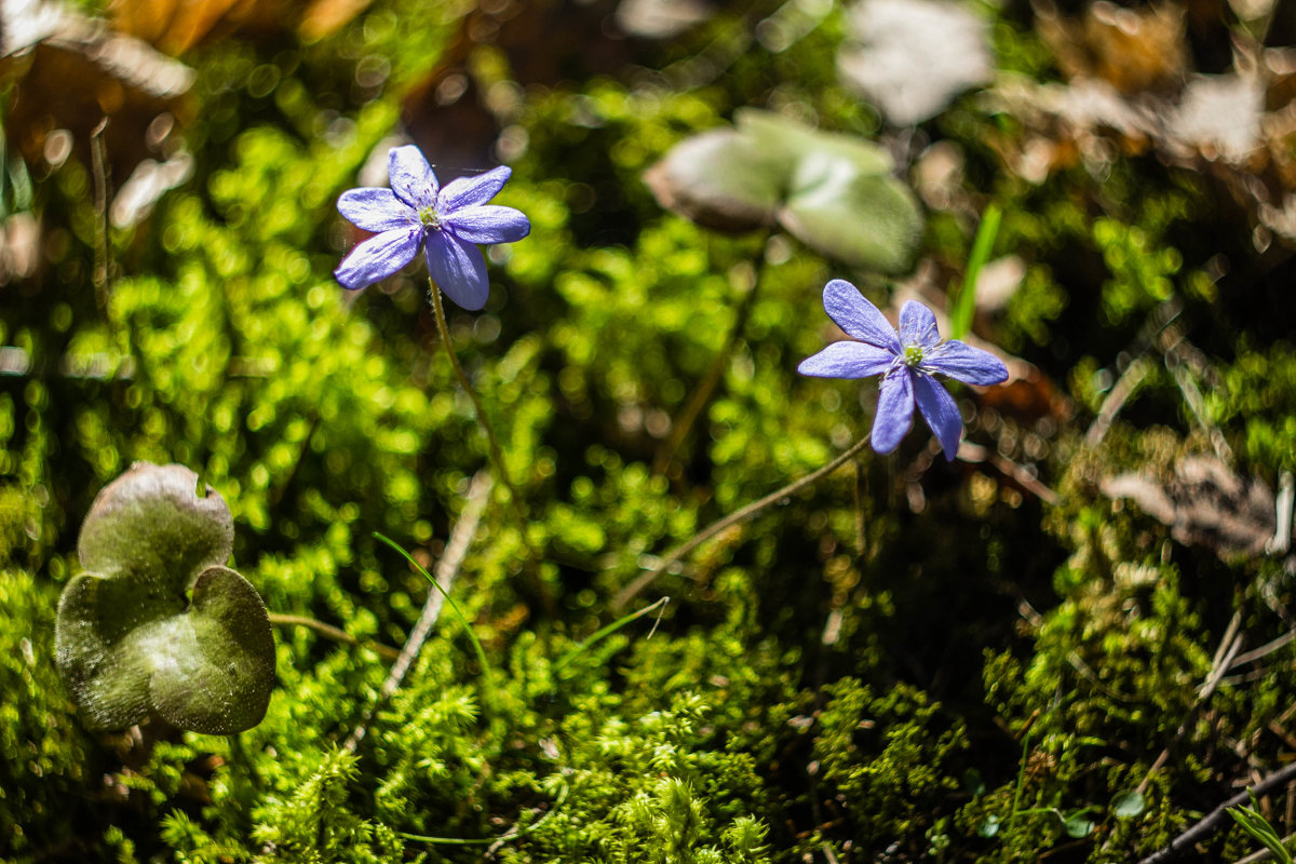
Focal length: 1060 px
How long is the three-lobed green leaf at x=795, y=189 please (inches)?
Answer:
1.8 inches
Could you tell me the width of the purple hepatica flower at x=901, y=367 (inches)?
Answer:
0.9 inches
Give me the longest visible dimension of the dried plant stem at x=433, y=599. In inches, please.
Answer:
2.0 inches
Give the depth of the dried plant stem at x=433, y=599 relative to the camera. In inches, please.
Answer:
6.5 inches
